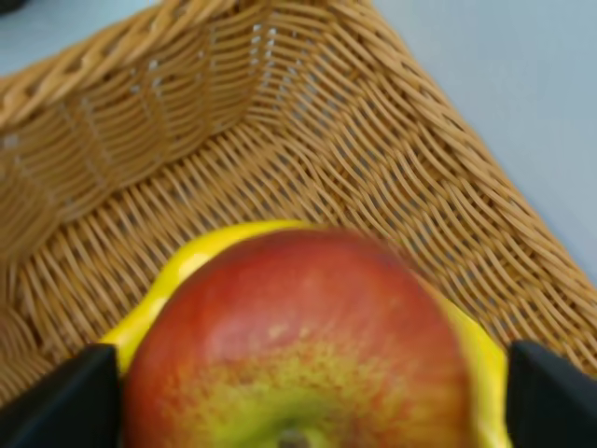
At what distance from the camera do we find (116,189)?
21.3 centimetres

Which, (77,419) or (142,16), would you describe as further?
(142,16)

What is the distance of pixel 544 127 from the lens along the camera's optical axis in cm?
20.0

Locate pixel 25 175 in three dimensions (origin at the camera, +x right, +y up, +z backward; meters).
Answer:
(-0.084, 0.016, -0.176)

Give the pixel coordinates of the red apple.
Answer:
(298, 346)

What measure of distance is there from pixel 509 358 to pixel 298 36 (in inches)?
5.72

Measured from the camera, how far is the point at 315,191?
0.795 ft

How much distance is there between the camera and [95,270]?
20.6cm

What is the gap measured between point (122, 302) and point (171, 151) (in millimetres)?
60

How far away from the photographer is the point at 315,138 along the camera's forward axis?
9.43 inches

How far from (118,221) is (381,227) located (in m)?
0.11

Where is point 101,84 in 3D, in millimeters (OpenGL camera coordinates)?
(-59, 43, -171)

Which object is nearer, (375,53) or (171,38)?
(171,38)

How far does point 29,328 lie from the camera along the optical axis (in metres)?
0.20

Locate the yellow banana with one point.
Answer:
(187, 266)

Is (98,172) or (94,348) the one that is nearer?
(94,348)

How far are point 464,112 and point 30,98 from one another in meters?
0.15

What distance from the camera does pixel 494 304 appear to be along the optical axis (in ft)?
0.74

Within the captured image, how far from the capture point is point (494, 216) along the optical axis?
0.21 m
